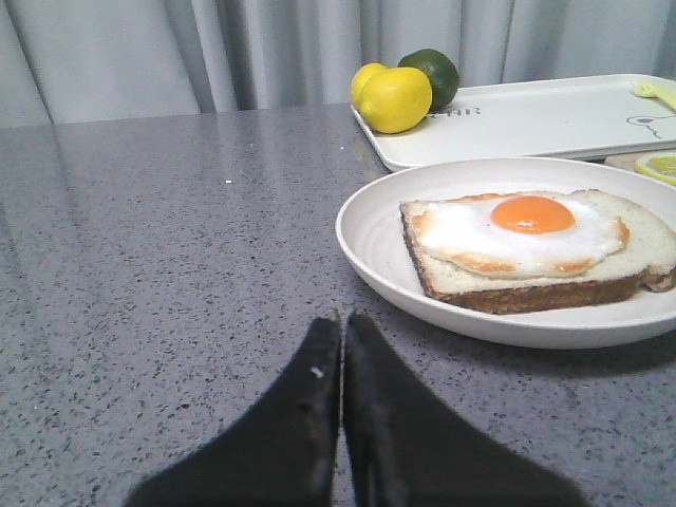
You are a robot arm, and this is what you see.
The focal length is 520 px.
### Need depth of the spot at <567, 426> from the camera. (Unit: cm)
Roughly 18.5 cm

### What is the distance between the camera and the sandwich at <539, 246> (cm)?
Roughly 25.4 cm

### I want to know how far the spot at <391, 221> is from the camera. (Unit: cm)
Roughly 33.0 cm

### Can you tell how far the spot at <536, 345> is from the camera (cm)?
Roughly 20.4 cm

### Quick check: how far is the sandwich at <539, 246> from the round white plate at <370, 226> (cm)?
Roughly 10.1 cm

### The round white plate at <370, 226> vs the spot at <510, 420>: is the first one nearer the camera? Answer yes or no.
No

### Compute the depth of the spot at <55, 383> in camera coordinates. (Unit: cm)
Roughly 22.6 cm

